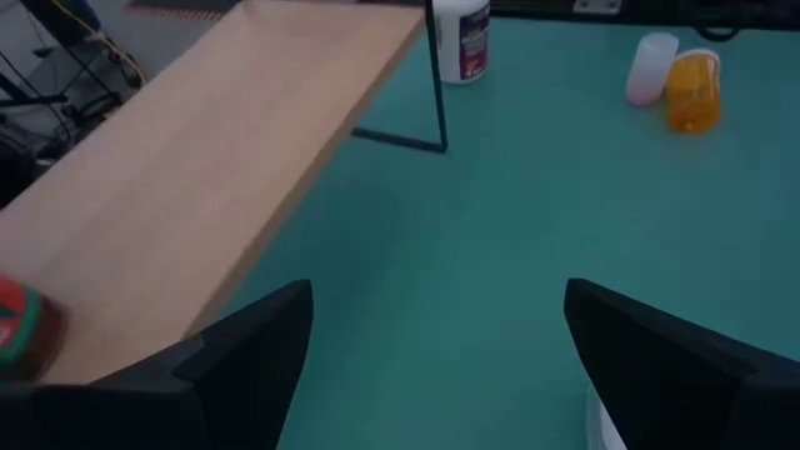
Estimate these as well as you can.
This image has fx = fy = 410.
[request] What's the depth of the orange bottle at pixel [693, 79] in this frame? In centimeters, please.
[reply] 36 centimeters
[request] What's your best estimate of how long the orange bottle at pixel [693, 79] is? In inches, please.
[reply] 3 inches
